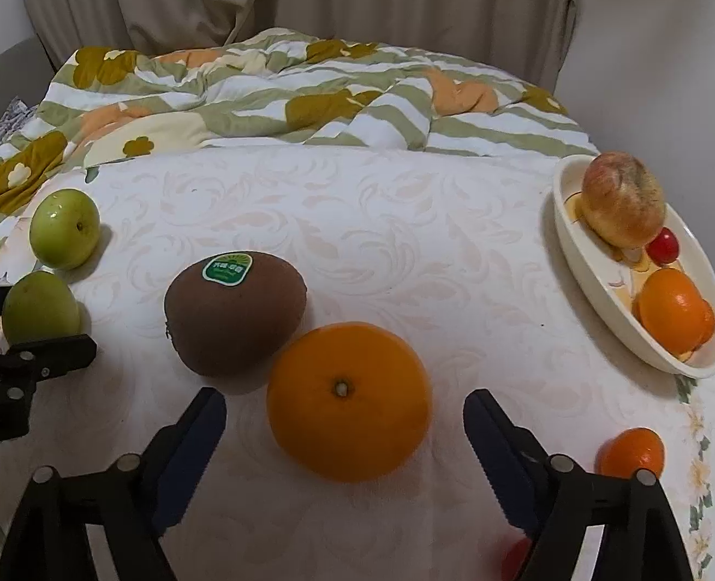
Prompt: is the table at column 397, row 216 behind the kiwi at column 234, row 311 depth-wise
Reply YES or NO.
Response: YES

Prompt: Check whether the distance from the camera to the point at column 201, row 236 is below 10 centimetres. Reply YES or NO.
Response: NO

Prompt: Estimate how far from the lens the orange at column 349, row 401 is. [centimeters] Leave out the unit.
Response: 9.5

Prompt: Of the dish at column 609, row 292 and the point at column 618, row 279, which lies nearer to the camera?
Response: dish at column 609, row 292

